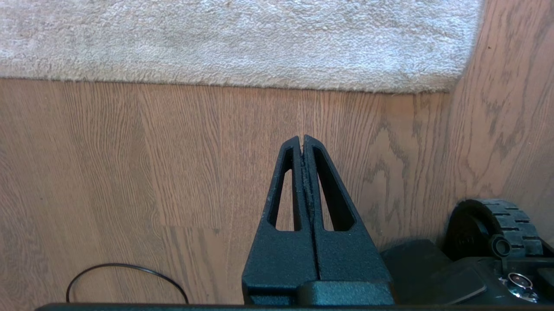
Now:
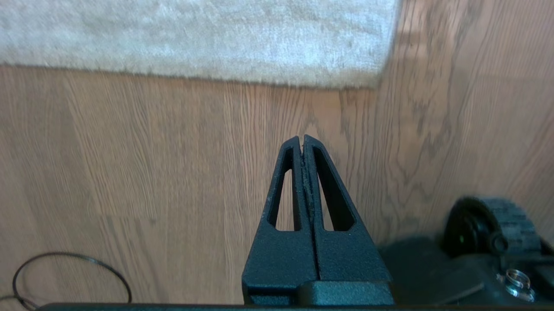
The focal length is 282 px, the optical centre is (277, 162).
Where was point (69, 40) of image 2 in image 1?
[149, 55]
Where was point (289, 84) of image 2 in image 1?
[366, 90]
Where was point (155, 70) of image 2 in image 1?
[231, 80]
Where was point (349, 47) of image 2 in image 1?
[429, 53]
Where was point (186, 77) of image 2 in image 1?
[262, 86]
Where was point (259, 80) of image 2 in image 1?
[336, 88]
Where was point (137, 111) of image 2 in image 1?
[209, 121]
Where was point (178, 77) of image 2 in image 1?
[253, 87]
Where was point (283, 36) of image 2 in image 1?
[363, 44]
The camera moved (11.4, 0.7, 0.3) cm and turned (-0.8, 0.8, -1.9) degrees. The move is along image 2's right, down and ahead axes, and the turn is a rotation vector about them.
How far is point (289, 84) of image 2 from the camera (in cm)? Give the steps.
Same point in image 1: (366, 90)
Lens distortion: small
Corrected for the turn = (366, 90) rotated by (0.8, -0.8, 1.9) degrees = (364, 89)
Parallax in x = 364 - 289 = 75 px
Pixels from centre = 364 - 277 = 87 px
Depth = (focal length * move right - pixels from centre * move ahead) / parallax = (282 * 11.4 - 87 * 0.3) / 75 = (3214.8 - 26.1) / 75 = 3188.7 / 75 = 42.5 cm
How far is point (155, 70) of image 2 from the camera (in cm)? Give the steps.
Same point in image 1: (231, 80)
Lens distortion: small
Corrected for the turn = (231, 80) rotated by (0.8, -0.8, 1.9) degrees = (230, 74)
Parallax in x = 230 - 155 = 75 px
Pixels from centre = 230 - 277 = -47 px
Depth = (focal length * move right - pixels from centre * move ahead) / parallax = (282 * 11.4 - (-47) * 0.3) / 75 = (3214.8 - (-14.1)) / 75 = 3228.9 / 75 = 43.1 cm
